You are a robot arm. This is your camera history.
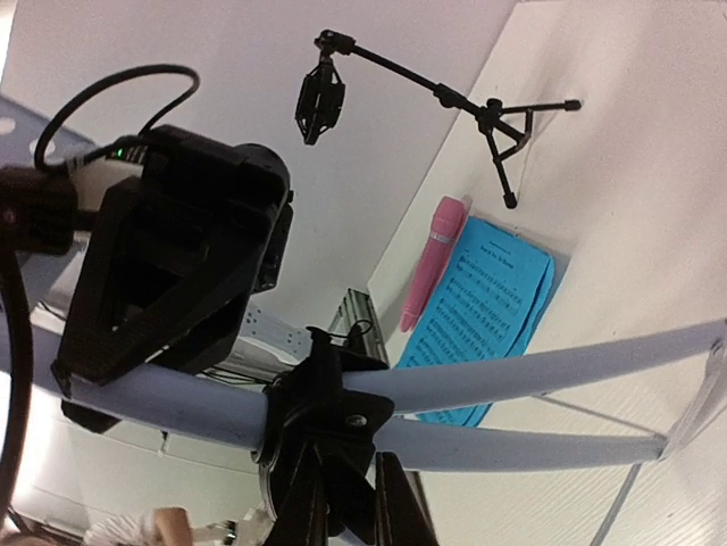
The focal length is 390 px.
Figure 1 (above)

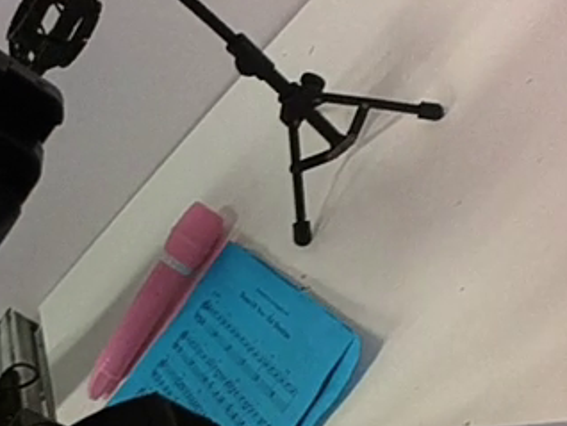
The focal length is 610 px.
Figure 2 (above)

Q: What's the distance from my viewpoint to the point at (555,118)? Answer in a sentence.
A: The point at (555,118) appears at a camera distance of 0.439 meters.
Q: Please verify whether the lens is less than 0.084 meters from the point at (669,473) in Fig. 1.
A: No.
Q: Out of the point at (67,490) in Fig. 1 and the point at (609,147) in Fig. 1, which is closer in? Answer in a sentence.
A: Checking the point at (67,490) in Fig. 1 against the point at (609,147) in Fig. 1, the one with less depth is the point at (609,147) in Fig. 1.
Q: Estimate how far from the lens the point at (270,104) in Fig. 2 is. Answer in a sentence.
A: Looking through the camera, the point at (270,104) in Fig. 2 is about 0.705 meters away.
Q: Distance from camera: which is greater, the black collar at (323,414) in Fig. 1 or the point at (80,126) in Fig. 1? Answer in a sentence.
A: Between the black collar at (323,414) in Fig. 1 and the point at (80,126) in Fig. 1, the more distant from the lens is the point at (80,126) in Fig. 1.
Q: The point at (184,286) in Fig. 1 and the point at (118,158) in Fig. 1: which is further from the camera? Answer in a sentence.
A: When the point at (184,286) in Fig. 1 and the point at (118,158) in Fig. 1 are compared by camera distance, the farther is the point at (118,158) in Fig. 1.
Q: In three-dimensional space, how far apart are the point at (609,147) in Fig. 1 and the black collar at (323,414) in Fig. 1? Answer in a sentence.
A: The segment joining the point at (609,147) in Fig. 1 and the black collar at (323,414) in Fig. 1 has a length of 0.425 meters.
